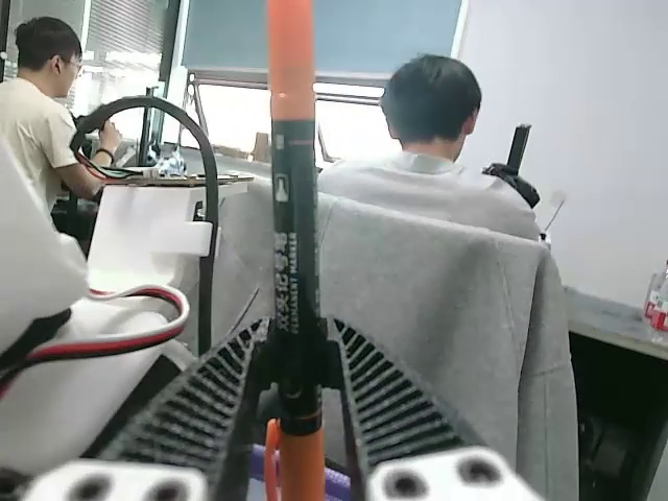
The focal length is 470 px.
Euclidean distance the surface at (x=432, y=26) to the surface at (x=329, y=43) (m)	0.566
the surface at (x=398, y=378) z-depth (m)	0.101
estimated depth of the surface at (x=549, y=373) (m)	0.499
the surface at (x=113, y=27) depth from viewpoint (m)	2.885
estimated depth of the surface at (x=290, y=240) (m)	0.118
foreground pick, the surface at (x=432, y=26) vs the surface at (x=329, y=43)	surface at (x=432, y=26)
